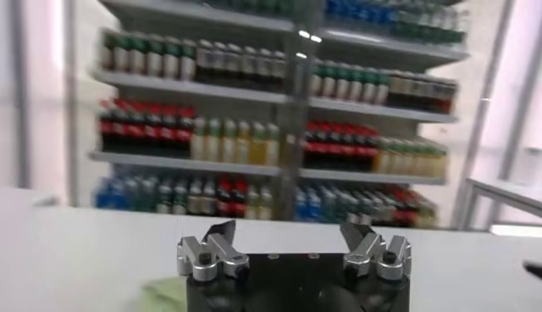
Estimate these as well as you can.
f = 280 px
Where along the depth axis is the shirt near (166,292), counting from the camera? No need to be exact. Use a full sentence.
Measured from the camera, the shirt near (166,292) is 1 ft away.
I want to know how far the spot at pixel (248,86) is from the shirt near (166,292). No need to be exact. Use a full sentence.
A straight line from the spot at pixel (248,86) to the shirt near (166,292) would be 4 ft long.
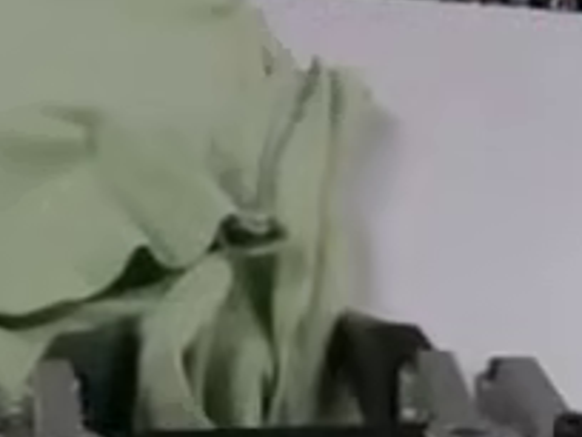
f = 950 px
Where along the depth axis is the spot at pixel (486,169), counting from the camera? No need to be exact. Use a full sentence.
Measured from the camera, the spot at pixel (486,169) is 1 ft away.
